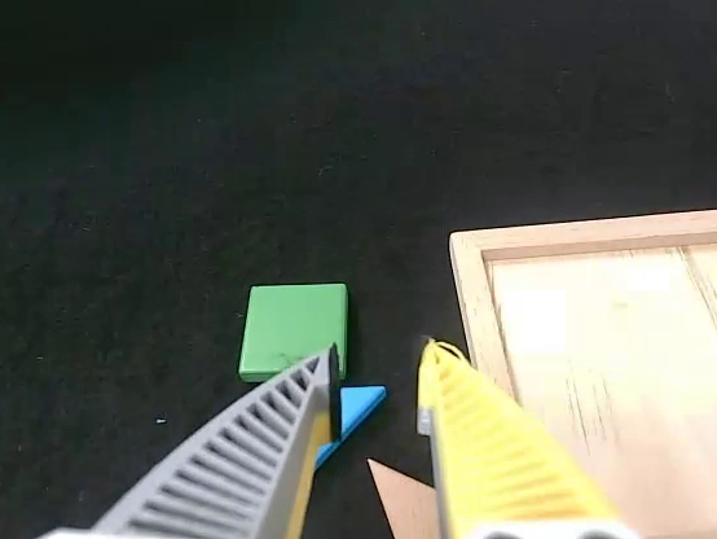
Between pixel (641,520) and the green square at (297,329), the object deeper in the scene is the green square at (297,329).
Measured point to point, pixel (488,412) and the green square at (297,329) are 4.0 inches apart.
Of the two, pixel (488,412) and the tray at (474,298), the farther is the tray at (474,298).
